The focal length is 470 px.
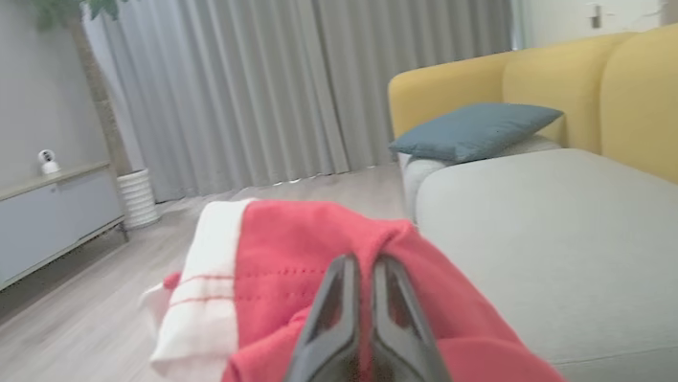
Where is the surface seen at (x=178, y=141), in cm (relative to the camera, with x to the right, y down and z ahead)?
(-126.6, -39.1, 382.2)

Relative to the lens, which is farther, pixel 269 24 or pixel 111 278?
pixel 269 24

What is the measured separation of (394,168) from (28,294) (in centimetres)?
231.6

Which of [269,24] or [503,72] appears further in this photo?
[269,24]

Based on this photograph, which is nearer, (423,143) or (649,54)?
(649,54)

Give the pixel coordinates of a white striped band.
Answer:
(198,295)

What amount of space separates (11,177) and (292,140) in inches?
72.91

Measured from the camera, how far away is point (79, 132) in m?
3.141

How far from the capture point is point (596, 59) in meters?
1.481

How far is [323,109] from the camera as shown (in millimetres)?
3662

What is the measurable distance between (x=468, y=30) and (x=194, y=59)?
2048 millimetres

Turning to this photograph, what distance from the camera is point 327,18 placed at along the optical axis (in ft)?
11.602

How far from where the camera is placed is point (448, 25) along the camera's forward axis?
346.8 cm

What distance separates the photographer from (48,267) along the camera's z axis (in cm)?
268.0

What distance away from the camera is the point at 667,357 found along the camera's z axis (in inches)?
19.47

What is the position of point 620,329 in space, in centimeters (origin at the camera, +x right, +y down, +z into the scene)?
(33.7, 16.6, 52.9)

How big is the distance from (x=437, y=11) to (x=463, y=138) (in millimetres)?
2184

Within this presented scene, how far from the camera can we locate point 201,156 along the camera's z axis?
12.584 feet
